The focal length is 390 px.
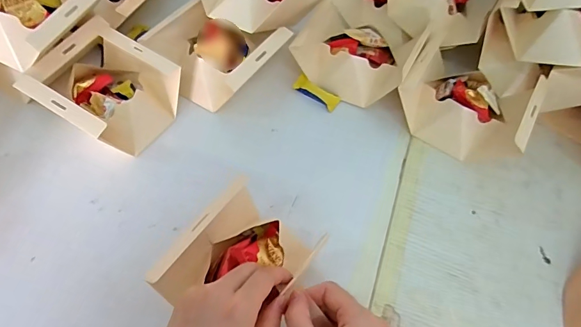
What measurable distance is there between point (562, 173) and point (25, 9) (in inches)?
26.49

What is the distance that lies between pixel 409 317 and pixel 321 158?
207 mm

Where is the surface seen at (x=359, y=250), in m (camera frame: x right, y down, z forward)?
(0.076, 0.095, 0.427)

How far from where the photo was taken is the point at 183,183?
0.459 metres

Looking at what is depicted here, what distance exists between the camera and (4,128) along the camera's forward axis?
475mm

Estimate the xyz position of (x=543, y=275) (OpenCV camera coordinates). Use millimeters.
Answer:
(272, 120, 419)

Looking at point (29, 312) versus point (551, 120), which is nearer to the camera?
point (29, 312)

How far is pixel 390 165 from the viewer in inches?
19.09

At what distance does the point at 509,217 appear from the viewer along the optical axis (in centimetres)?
45.4

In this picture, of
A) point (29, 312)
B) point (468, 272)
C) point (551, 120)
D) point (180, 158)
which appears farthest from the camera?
point (551, 120)

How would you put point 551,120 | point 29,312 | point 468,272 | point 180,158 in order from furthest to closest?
1. point 551,120
2. point 180,158
3. point 468,272
4. point 29,312

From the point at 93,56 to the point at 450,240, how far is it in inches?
20.88

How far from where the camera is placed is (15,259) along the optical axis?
1.294 feet

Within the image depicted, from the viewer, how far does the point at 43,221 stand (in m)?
0.417

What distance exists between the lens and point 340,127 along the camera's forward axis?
516 millimetres

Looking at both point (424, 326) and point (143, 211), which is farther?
point (143, 211)

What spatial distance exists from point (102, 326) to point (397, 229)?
0.319 meters

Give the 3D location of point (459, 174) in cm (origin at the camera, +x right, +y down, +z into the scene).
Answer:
(20.9, 1.3, 48.3)

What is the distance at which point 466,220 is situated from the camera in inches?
17.72

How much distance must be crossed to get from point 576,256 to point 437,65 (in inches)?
11.26

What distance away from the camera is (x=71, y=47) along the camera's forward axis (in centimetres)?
47.3

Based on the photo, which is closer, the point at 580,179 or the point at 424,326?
the point at 424,326

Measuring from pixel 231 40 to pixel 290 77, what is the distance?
0.092 metres
